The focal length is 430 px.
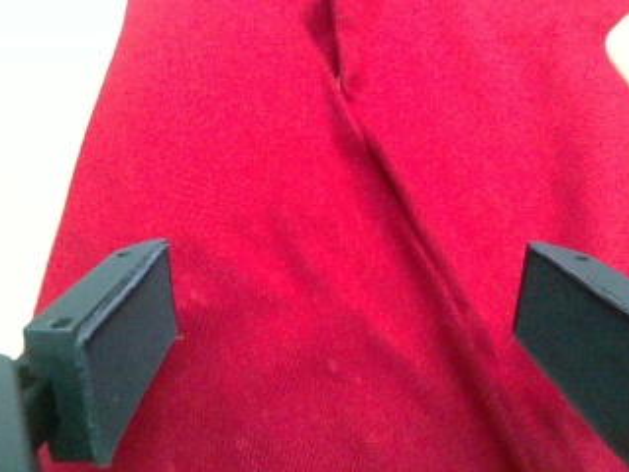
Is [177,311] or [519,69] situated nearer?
[177,311]

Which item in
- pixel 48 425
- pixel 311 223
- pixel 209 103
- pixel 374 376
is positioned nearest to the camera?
pixel 48 425

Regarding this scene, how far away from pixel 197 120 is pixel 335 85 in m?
0.053

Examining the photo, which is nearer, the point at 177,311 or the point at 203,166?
the point at 177,311

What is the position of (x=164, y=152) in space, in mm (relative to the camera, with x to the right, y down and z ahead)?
(-53, -29, 149)

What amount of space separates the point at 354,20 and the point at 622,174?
0.117 metres

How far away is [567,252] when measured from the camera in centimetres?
8.6

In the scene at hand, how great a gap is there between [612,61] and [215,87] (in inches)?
6.13

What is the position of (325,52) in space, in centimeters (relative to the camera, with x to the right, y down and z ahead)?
(0.4, -7.5, 17.4)

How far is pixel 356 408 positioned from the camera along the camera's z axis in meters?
0.108

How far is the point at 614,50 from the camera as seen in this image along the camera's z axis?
0.171m

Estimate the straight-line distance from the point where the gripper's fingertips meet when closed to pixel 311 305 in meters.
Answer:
0.017

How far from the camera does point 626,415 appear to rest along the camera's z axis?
0.067 meters

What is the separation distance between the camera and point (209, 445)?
104 mm

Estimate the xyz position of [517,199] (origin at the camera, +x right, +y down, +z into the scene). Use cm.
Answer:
(6.6, -1.2, 13.8)

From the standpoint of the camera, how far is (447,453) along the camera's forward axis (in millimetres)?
103

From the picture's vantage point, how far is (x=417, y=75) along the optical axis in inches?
6.57

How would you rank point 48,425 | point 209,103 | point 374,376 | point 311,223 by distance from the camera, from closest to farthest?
point 48,425
point 374,376
point 311,223
point 209,103

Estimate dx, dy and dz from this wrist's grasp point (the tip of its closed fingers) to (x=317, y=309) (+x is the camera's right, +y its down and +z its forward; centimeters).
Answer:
(-0.7, 1.3, 0.7)

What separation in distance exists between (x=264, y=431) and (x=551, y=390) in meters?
0.069

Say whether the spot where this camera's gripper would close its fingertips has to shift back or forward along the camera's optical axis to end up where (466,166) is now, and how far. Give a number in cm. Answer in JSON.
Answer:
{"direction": "forward", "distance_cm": 3.1}

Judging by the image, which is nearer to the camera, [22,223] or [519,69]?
[22,223]

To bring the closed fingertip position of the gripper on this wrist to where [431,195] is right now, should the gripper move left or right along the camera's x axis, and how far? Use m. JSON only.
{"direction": "right", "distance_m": 0.030}

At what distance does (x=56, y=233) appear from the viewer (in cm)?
13.5

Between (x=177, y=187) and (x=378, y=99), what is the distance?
0.080 meters

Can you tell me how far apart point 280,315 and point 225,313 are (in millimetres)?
16

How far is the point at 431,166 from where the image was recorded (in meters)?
0.145
